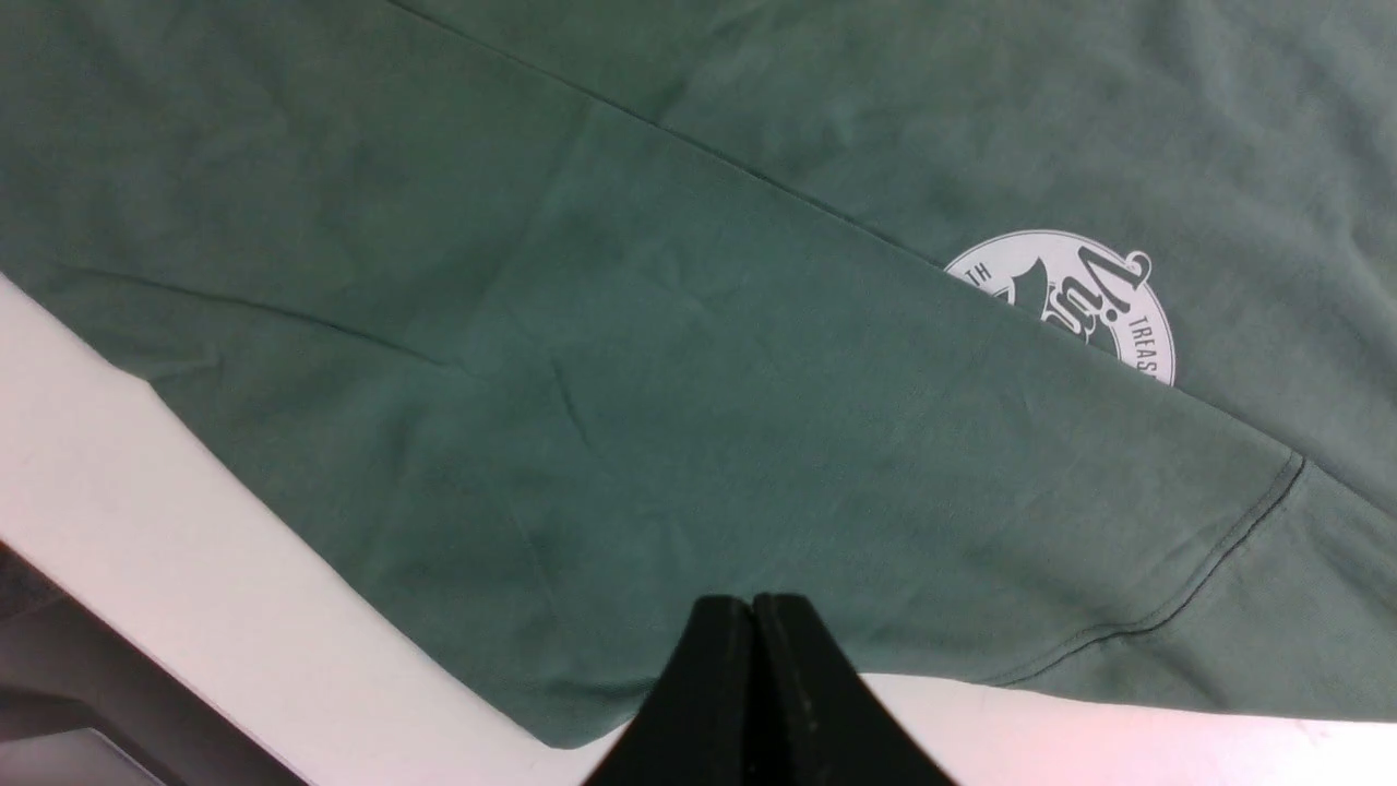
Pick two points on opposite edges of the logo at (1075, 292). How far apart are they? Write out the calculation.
Real size ≈ 3.1 cm
Edges: (1058, 327), (1100, 244)
Size in pixels = √((1100 - 1058)² + (327 - 244)²) = 93 px
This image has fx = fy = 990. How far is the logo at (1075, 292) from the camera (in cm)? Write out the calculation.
Distance = focal length · real size / size in pixels = 990 · 3.1 / 93 = 33.0 cm
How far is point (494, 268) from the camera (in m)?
0.328
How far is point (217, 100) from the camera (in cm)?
34.0
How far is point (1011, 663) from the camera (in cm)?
31.1
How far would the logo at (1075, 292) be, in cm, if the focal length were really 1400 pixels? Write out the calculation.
Distance = focal length · real size / size in pixels = 1400 · 3.1 / 93 = 46.7 cm
